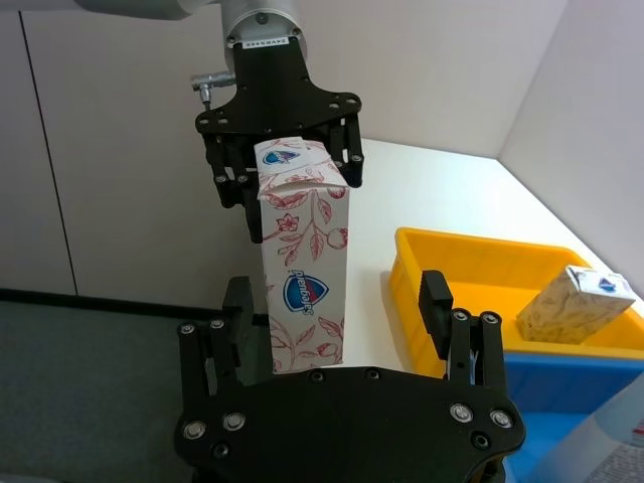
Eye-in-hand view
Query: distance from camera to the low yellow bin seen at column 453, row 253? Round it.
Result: Approximately 47 cm.
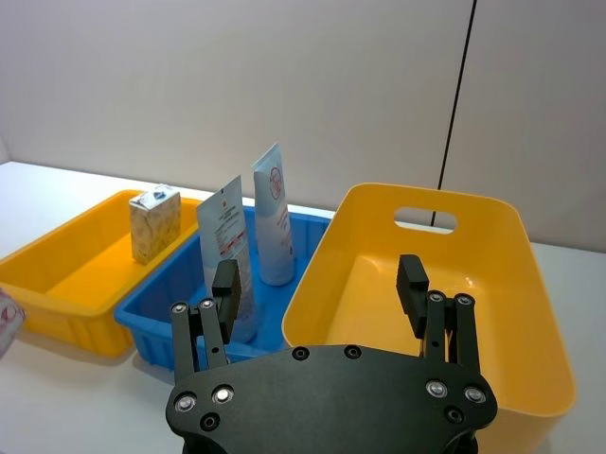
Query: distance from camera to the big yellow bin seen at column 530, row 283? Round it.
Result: Approximately 31 cm.
